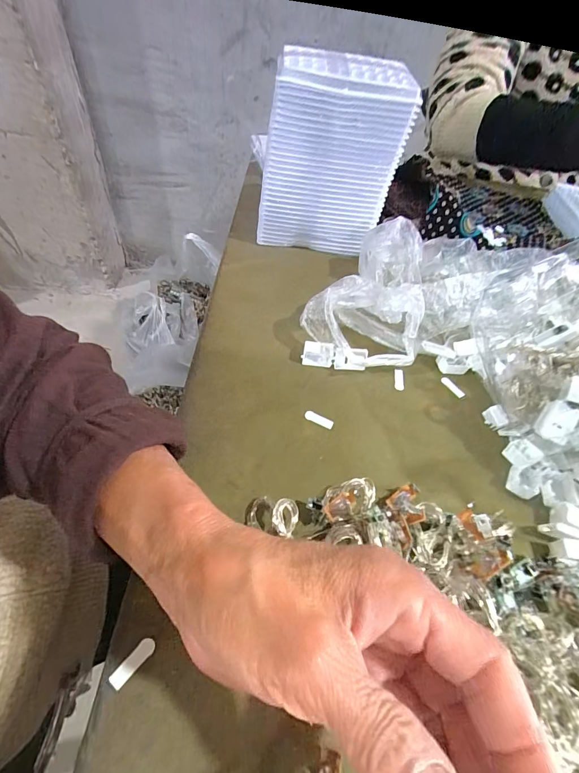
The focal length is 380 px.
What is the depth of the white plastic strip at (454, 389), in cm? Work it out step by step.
Endpoints: (441, 377), (463, 398)
True span ≈ 2.6 cm
Span in pixels = √((463 − 441)² + (398 − 377)²) = 30 px
Depth = focal length × true span / span in pixels = 380 × 2.6 / 30 = 32.9 cm
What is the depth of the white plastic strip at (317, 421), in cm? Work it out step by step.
Endpoints: (304, 413), (332, 427)
True span ≈ 2.4 cm
Span in pixels = √((332 − 304)² + (427 − 413)²) = 31 px
Depth = focal length × true span / span in pixels = 380 × 2.4 / 31 = 29.4 cm
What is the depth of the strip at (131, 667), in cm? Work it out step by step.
Endpoints: (153, 640), (111, 686)
True span ≈ 3.2 cm
Span in pixels = √((153 − 111)² + (686 − 640)²) = 62 px
Depth = focal length × true span / span in pixels = 380 × 3.2 / 62 = 19.6 cm
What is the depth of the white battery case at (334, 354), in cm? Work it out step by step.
Endpoints: (302, 352), (366, 361)
True span ≈ 5.6 cm
Span in pixels = √((366 − 302)² + (361 − 352)²) = 65 px
Depth = focal length × true span / span in pixels = 380 × 5.6 / 65 = 32.7 cm
